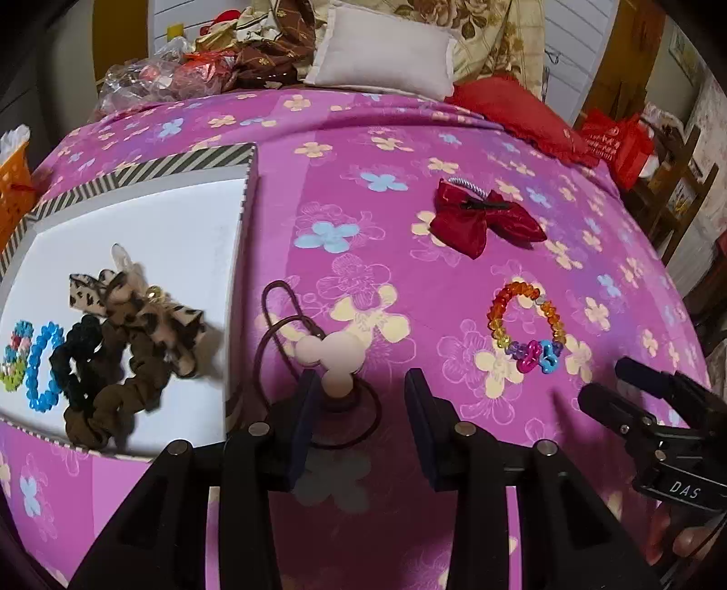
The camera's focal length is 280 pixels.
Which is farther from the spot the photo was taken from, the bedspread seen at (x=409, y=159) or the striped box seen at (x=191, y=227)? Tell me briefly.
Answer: Farther: the bedspread
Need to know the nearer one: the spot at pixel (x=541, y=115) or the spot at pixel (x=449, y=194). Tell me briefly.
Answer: The spot at pixel (x=449, y=194) is in front.
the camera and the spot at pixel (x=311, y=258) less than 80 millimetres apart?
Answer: nope
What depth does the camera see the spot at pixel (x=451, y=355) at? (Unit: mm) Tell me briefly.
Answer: Around 153 millimetres.
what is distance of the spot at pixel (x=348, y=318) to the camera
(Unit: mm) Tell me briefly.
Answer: Somewhere near 157 millimetres.
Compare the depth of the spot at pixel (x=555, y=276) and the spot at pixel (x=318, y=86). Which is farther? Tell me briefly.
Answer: It's the spot at pixel (x=318, y=86).
